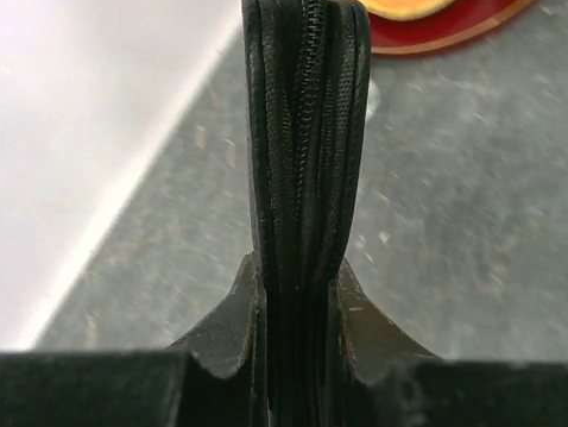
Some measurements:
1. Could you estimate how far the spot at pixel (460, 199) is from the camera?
The estimated depth of the spot at pixel (460, 199) from the camera is 40.6 centimetres.
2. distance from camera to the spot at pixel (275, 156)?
The picture puts the spot at pixel (275, 156) at a depth of 10.0 centimetres.
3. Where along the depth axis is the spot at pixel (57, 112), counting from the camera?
The spot at pixel (57, 112) sits 56.8 centimetres from the camera.
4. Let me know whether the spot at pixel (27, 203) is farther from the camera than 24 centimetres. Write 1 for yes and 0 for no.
1
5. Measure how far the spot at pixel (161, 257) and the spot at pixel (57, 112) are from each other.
The 3D distance between the spot at pixel (161, 257) and the spot at pixel (57, 112) comes to 21.3 centimetres.
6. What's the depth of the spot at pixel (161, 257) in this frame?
The spot at pixel (161, 257) lies at roughly 57.0 centimetres from the camera.
